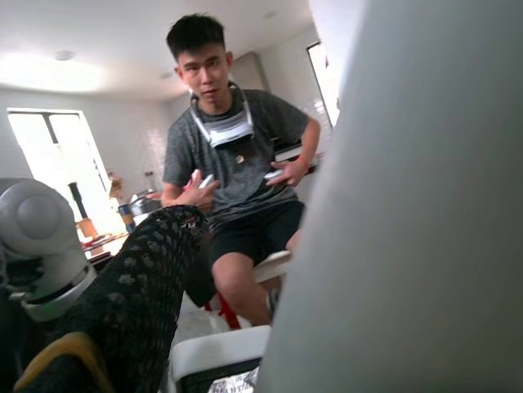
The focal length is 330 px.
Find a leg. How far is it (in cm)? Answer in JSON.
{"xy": [246, 296], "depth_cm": 90.2}
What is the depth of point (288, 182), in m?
1.045
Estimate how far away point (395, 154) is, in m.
0.121
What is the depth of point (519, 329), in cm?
9.2
